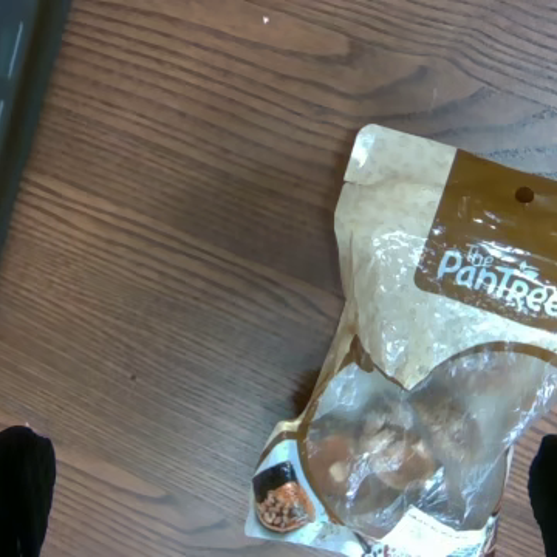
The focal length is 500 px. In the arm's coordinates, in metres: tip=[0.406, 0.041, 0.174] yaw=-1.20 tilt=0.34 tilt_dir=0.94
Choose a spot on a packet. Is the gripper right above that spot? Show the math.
Packet: at (509, 271)
Going straight down, the gripper lands at: (343, 293)
Error right in the image ≈ 0.072 m
Error up in the image ≈ 0.018 m
Image right, in the arm's axes = (cos(yaw), sin(yaw)) = (cos(-1.20), sin(-1.20)) = (0.362, -0.932)
Image up, in the arm's axes = (-sin(yaw), cos(yaw)) = (0.932, 0.362)
Move = error right × image right + error up × image up = 0.072 × (0.362, -0.932) + 0.018 × (0.932, 0.362) = (0.043, -0.061) m
Target = tip + move = (0.406, 0.041) + (0.043, -0.061) = (0.449, -0.020) m
Length of the move = √(0.043² + (-0.061)²) = 0.075 m
Lined up (within 0.02 m)? 0.075 ≥ 0.02, so no
